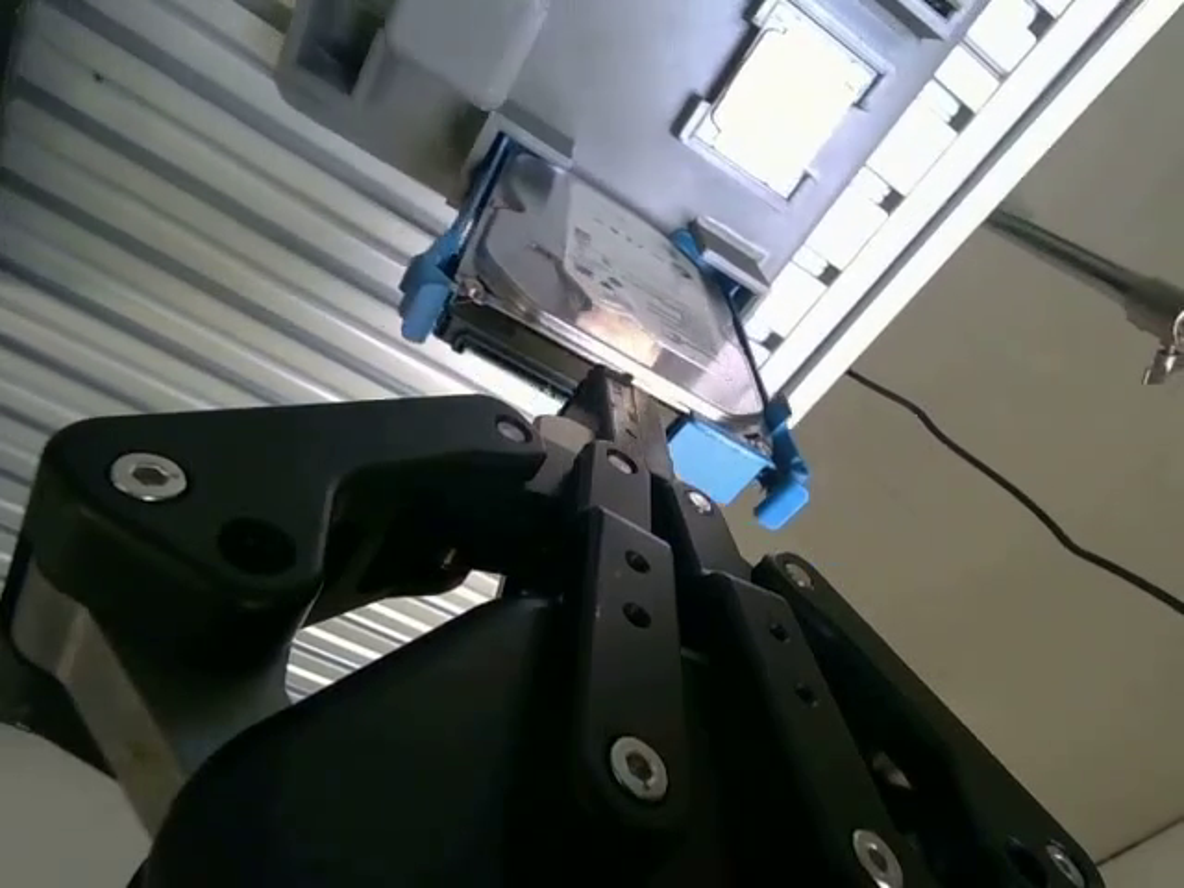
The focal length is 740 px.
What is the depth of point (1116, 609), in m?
1.541
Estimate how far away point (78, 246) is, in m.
0.323
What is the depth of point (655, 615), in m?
0.087
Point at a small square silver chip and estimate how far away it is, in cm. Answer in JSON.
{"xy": [787, 93], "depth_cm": 27.5}
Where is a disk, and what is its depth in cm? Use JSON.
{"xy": [592, 280], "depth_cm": 21.3}
